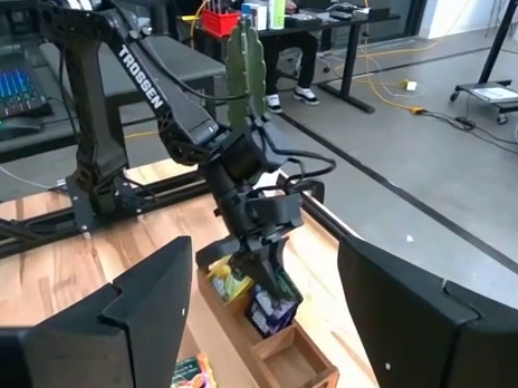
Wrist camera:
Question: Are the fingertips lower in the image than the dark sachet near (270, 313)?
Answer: no

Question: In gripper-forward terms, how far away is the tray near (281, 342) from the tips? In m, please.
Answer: approximately 0.284 meters

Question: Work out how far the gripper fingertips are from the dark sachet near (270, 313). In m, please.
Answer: approximately 0.420 meters

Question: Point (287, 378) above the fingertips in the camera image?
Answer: no

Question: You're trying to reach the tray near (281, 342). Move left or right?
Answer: right

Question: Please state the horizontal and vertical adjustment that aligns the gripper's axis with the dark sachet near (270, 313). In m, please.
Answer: right 0.036 meters / down 0.281 meters

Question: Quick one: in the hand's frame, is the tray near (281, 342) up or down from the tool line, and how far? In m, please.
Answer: down 0.308 meters

